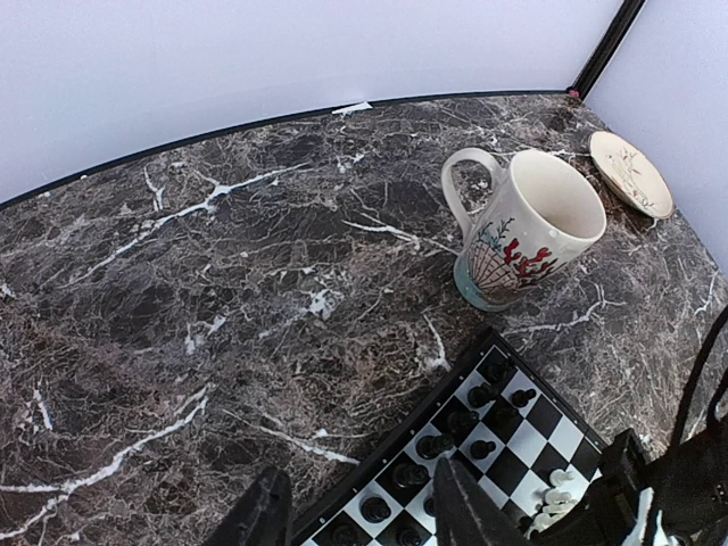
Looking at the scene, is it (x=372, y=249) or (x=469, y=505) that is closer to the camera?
(x=469, y=505)

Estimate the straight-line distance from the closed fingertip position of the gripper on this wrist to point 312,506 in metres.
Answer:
0.195

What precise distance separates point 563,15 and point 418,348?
643mm

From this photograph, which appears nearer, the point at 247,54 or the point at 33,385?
the point at 33,385

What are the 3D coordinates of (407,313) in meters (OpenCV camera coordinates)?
(0.049, 0.035, 0.352)

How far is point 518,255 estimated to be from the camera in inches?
11.19

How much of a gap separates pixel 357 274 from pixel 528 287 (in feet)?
0.509

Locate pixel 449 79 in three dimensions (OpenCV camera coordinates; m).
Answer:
(0.153, -0.312, 0.560)

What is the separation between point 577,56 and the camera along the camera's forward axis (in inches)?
25.33

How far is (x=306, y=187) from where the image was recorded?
407 millimetres

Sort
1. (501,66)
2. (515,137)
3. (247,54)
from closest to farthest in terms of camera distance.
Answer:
(247,54), (515,137), (501,66)

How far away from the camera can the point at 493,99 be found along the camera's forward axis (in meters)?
0.586

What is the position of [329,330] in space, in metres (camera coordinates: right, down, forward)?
(-0.021, 0.047, 0.330)

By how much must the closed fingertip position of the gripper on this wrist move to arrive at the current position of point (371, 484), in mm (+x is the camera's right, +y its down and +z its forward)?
(10, 97, 163)

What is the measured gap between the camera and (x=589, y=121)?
64.3cm

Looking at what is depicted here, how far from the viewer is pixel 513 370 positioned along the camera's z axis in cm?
32.1

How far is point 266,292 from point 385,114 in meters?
0.308

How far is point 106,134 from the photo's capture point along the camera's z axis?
36.4 centimetres

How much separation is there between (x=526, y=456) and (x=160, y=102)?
50.5 cm

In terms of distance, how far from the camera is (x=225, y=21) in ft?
1.078

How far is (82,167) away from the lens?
379 millimetres

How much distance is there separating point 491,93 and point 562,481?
59.2cm

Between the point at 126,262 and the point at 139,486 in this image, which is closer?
the point at 139,486

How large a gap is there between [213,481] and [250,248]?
0.208 metres

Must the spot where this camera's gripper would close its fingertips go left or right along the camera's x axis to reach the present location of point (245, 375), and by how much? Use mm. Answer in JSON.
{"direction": "left", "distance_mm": 89}

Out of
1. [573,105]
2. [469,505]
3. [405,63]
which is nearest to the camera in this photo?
[469,505]

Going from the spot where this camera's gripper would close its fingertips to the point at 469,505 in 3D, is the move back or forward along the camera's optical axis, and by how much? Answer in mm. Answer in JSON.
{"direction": "back", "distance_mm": 23}
